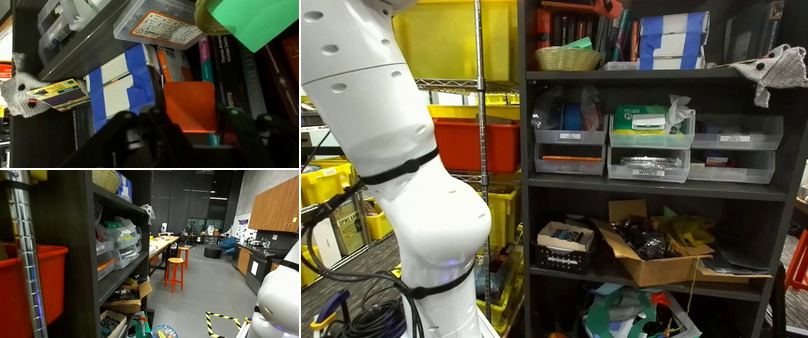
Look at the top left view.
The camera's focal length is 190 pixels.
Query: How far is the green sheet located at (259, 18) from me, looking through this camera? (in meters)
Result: 0.197
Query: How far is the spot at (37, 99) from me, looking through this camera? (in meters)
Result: 0.496
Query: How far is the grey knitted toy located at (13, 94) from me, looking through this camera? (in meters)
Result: 0.500
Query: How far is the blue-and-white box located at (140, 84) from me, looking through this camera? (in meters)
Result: 0.367
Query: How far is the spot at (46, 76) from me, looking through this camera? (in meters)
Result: 0.442
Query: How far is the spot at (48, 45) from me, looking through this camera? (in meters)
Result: 0.665
